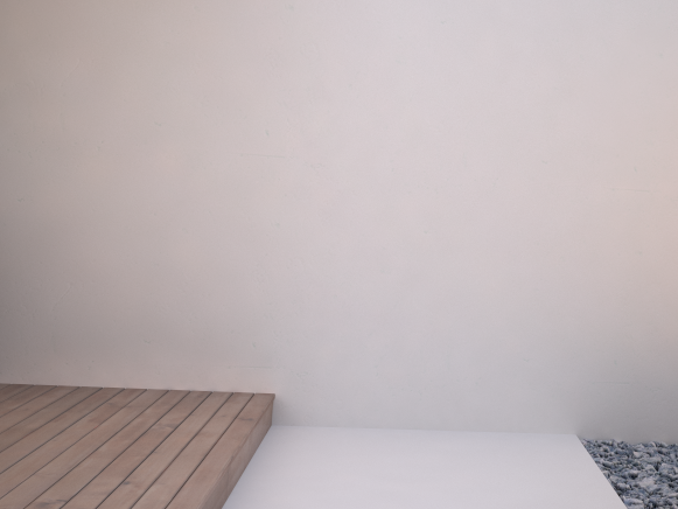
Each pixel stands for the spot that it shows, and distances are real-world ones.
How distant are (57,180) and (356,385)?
1.41 meters

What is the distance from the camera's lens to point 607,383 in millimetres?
4304

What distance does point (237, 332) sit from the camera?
14.4 feet

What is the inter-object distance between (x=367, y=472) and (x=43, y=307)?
1541 millimetres

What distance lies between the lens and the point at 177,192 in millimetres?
4376

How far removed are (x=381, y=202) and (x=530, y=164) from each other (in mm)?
653

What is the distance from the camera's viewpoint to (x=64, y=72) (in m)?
4.38

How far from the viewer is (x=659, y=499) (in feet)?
11.4

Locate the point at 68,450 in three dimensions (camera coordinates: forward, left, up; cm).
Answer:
(343, 80, -62)

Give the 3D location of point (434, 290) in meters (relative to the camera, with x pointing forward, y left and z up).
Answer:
(4.33, -0.40, -0.15)

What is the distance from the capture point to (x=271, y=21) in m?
4.31

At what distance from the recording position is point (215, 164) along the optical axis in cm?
436

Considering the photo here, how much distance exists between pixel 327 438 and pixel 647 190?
67.8 inches

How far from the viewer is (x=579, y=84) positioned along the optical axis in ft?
13.9

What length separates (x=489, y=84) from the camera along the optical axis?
4.27m

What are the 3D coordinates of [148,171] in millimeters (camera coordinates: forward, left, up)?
(4378, 723, 324)

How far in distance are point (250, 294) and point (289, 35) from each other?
1068 mm

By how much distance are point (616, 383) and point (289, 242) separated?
1.55 meters
